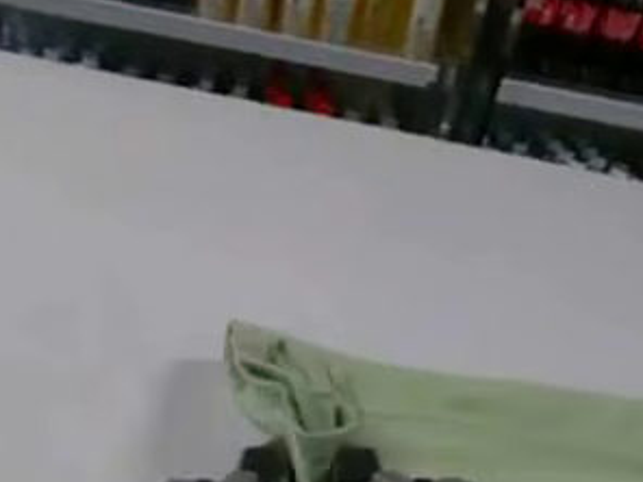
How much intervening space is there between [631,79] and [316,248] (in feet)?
3.683

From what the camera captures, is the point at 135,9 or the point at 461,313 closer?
the point at 461,313

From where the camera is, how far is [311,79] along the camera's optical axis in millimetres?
1462

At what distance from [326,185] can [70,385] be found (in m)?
0.250

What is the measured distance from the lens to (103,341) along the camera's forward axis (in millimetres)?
274

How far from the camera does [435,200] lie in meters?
0.478

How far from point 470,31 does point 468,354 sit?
95.2 centimetres

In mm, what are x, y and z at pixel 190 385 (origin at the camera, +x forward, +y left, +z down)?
(262, 49, 54)

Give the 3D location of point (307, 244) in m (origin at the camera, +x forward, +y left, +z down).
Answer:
(0.386, 0.008, 0.002)

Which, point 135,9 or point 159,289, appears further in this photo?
point 135,9

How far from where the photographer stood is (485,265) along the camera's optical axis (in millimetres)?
407

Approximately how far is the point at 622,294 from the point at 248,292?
21.9cm

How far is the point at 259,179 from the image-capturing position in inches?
17.74

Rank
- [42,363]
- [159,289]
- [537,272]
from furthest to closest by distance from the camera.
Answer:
[537,272]
[159,289]
[42,363]

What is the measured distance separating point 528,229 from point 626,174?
3.376 ft

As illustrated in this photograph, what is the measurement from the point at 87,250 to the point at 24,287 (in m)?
0.043

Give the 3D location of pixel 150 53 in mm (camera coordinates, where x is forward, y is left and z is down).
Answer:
(1473, 353, -383)

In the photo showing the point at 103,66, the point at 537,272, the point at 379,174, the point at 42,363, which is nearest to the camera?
the point at 42,363

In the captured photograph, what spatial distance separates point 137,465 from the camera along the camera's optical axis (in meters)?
0.223

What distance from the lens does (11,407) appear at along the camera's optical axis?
231mm

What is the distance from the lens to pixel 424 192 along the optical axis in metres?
0.486

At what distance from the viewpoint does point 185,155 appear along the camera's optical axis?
45.7 cm

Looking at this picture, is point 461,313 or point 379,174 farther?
point 379,174
